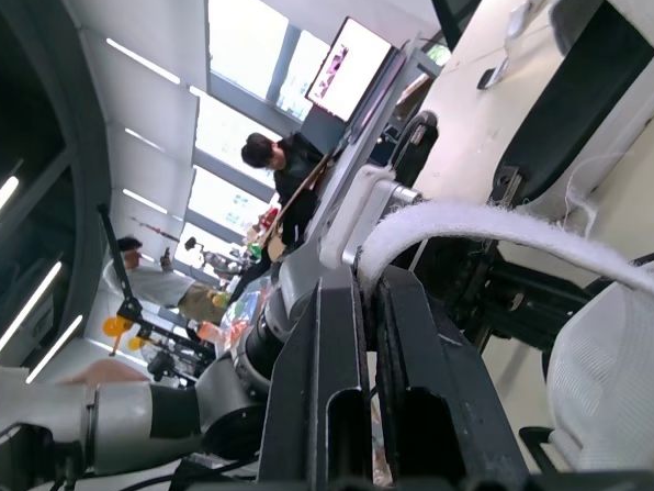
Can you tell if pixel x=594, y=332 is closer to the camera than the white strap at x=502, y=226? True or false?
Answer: false
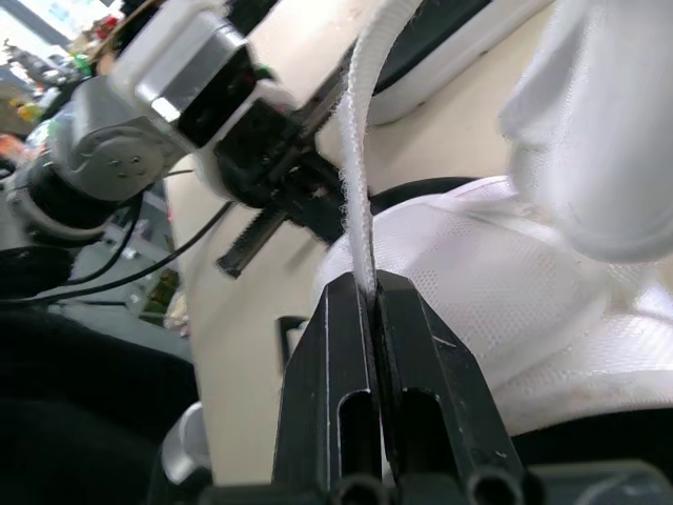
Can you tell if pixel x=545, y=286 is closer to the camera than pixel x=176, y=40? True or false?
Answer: true
